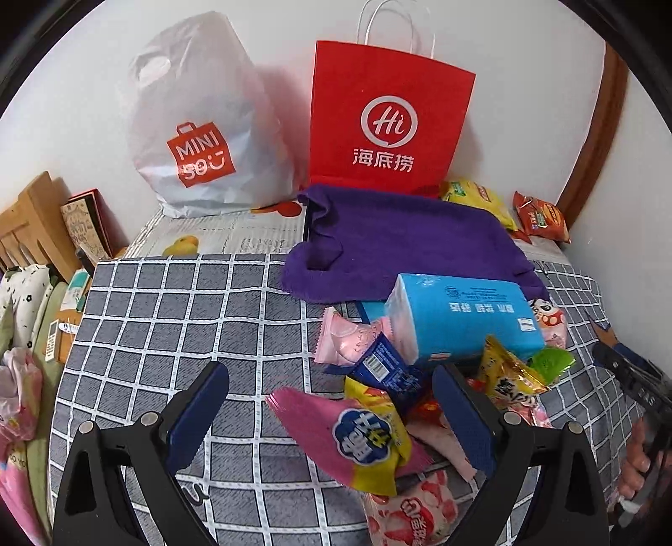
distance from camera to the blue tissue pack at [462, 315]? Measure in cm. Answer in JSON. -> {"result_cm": 20.1}
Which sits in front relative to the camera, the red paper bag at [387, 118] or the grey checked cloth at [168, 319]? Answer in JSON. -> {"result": "grey checked cloth"}
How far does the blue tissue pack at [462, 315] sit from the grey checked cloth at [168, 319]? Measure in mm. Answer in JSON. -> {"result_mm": 288}
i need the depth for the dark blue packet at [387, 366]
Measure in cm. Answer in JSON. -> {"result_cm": 19.6}
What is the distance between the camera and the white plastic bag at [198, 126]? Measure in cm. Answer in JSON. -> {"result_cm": 25.5}
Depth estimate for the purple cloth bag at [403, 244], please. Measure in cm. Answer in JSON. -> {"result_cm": 35.3}
